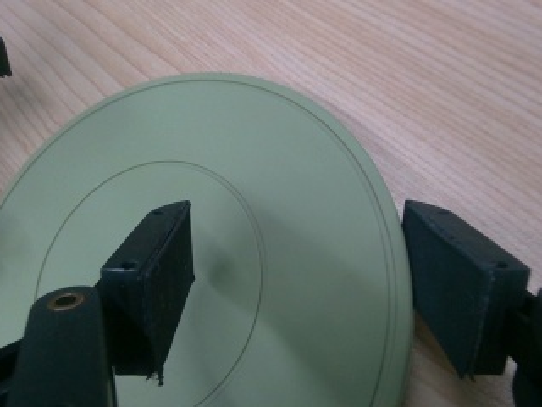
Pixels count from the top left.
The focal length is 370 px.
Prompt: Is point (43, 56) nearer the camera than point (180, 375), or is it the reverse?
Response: I'd say point (180, 375).

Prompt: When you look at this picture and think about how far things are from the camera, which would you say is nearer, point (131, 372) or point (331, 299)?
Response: I'd say point (131, 372).

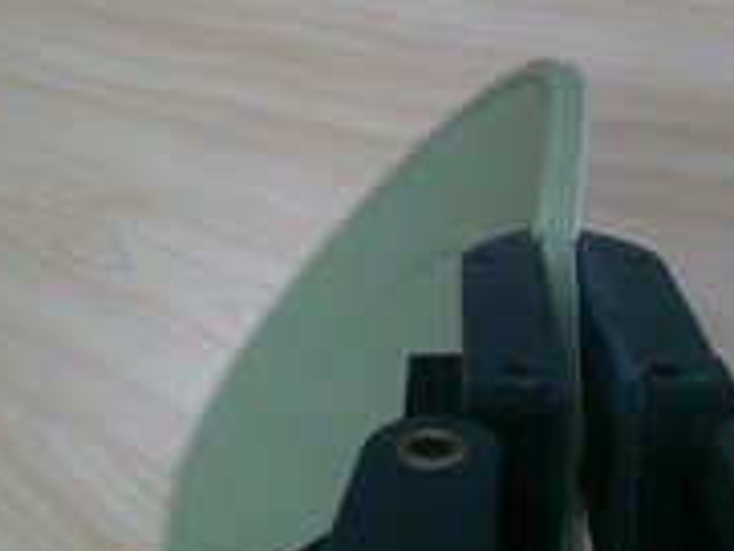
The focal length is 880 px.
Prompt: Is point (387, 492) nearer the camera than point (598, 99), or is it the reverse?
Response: I'd say point (387, 492).

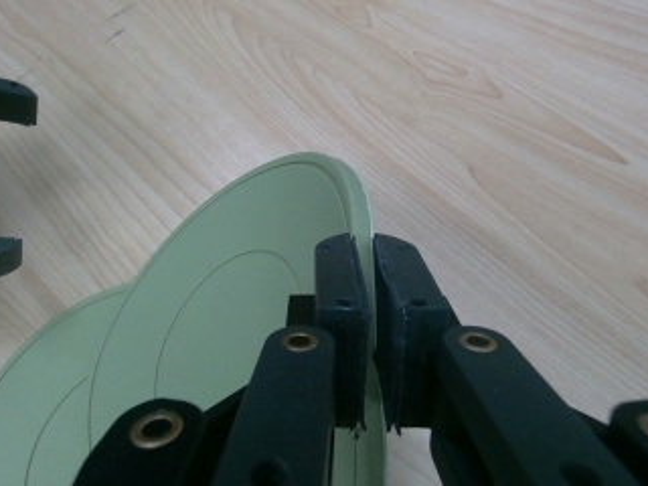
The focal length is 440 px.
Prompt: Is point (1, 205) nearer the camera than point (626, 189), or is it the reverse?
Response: I'd say point (626, 189).

